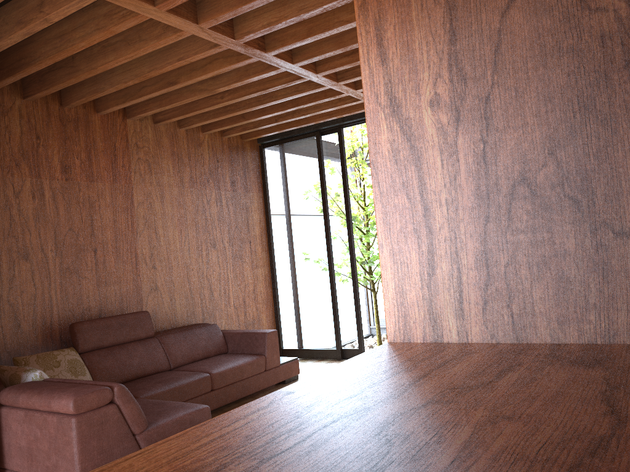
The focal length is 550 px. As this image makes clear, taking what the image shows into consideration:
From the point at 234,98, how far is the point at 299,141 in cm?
146

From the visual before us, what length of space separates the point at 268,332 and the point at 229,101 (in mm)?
1853

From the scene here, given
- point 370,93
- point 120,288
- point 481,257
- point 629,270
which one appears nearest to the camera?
point 629,270

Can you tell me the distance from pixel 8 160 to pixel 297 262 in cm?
281

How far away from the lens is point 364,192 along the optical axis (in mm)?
6350

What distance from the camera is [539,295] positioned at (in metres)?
0.71

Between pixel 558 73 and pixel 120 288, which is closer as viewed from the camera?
pixel 558 73

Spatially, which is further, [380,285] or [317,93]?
[380,285]

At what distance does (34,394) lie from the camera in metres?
2.47

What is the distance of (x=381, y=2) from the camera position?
82 centimetres

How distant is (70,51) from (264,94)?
5.41 feet

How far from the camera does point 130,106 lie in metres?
4.38

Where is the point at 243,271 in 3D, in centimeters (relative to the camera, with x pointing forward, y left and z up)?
(541, 80, -32)

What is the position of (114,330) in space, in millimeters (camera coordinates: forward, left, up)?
(3847, 1480, -644)

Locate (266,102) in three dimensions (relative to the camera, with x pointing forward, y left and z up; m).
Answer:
(4.35, 0.46, 1.09)

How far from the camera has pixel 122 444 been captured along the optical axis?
249 cm

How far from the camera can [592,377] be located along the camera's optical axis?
1.73 feet

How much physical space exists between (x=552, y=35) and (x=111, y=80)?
348cm

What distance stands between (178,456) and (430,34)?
2.12 feet

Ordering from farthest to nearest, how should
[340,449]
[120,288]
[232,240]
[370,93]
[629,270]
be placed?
[232,240] > [120,288] > [370,93] > [629,270] > [340,449]

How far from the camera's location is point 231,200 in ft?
17.6

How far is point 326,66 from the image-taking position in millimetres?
3710

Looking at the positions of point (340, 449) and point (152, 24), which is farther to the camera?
point (152, 24)
